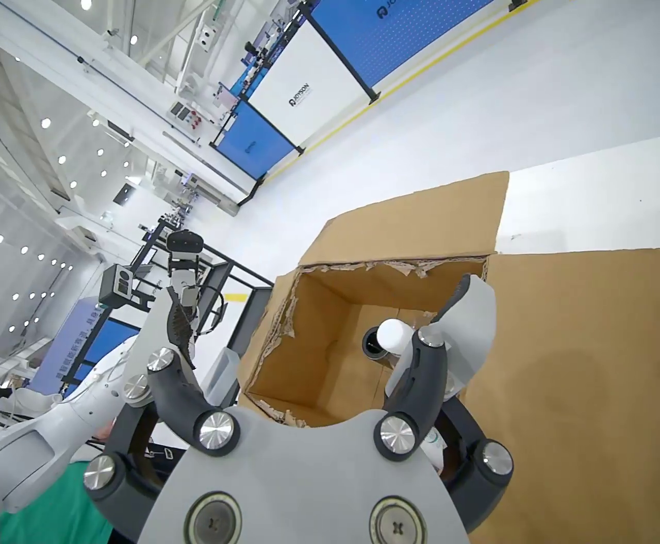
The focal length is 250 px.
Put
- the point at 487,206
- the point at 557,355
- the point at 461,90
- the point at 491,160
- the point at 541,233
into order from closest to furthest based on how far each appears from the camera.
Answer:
1. the point at 557,355
2. the point at 487,206
3. the point at 541,233
4. the point at 491,160
5. the point at 461,90

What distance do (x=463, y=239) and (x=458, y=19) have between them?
2.914m

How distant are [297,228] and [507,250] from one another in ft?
7.480

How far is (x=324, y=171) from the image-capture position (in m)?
2.848

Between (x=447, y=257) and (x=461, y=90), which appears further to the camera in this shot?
(x=461, y=90)

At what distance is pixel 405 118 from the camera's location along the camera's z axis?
2122 millimetres

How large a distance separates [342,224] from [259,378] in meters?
0.286

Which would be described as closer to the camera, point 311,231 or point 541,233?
point 541,233

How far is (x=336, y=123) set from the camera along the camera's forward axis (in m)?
3.211

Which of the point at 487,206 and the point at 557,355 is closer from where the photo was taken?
the point at 557,355

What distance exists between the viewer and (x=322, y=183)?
2.725 metres

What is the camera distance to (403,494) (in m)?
0.052

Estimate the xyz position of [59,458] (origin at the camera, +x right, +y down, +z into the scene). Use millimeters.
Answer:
(-403, 309, 373)

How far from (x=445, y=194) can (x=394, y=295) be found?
17.2 centimetres

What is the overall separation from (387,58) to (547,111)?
190.2 centimetres

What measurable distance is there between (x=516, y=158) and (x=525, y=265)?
1374 mm

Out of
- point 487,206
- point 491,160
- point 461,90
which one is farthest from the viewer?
point 461,90

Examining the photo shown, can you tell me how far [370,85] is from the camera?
268.2 centimetres

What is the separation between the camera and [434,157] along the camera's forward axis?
1.605m

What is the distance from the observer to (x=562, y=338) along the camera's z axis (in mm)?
152

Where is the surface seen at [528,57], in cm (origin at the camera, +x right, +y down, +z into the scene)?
(135.1, -129.1, 135.1)

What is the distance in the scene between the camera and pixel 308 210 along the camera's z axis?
262.0 centimetres

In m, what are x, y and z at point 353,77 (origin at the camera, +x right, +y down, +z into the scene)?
(0.463, -2.077, 2.641)
